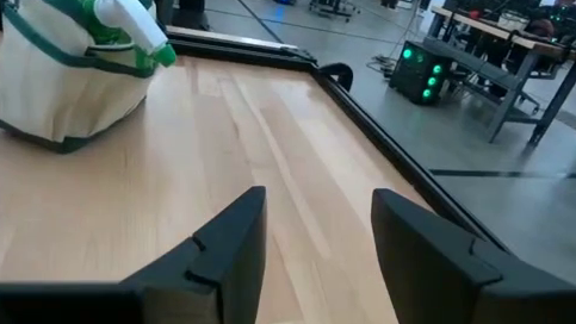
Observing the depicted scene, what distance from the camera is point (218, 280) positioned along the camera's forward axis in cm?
6.2

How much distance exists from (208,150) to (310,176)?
0.11 meters

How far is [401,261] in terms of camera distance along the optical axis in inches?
3.43

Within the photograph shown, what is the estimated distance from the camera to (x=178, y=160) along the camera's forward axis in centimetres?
38.7

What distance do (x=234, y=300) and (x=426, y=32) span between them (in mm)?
3928

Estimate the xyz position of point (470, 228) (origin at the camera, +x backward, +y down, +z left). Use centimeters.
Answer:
(-39.7, 6.7, -18.6)

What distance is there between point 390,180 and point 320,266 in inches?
7.19

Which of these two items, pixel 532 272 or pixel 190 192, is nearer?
pixel 532 272

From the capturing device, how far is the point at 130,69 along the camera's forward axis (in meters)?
0.35

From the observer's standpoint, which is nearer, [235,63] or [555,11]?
[235,63]

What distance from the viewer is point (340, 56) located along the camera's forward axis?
3373 mm

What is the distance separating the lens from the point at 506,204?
216.0 cm

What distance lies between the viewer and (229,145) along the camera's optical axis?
0.43 m

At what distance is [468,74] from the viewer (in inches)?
129.70

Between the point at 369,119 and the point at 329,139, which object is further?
the point at 369,119

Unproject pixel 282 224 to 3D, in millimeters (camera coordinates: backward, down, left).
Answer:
(-340, 54, 5)

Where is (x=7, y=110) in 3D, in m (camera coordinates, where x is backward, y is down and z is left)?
(-0.332, -0.045, 0.243)

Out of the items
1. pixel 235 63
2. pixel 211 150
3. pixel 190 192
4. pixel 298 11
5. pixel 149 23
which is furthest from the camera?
pixel 298 11

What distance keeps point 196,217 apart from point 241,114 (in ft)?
0.70

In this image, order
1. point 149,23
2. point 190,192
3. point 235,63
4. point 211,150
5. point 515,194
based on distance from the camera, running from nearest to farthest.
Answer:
point 149,23 → point 190,192 → point 211,150 → point 235,63 → point 515,194

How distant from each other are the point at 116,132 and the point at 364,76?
341.4 cm

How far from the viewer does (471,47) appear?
122.72 inches

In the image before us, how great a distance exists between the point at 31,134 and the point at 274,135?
0.25 metres
